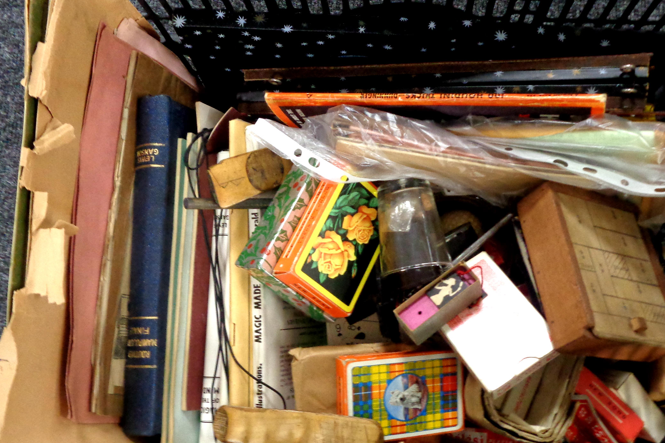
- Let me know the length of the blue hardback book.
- 24.2 centimetres
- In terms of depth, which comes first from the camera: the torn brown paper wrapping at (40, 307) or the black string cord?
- The torn brown paper wrapping
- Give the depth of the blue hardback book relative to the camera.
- 49.3 centimetres
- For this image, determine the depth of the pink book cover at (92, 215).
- 46.3 centimetres
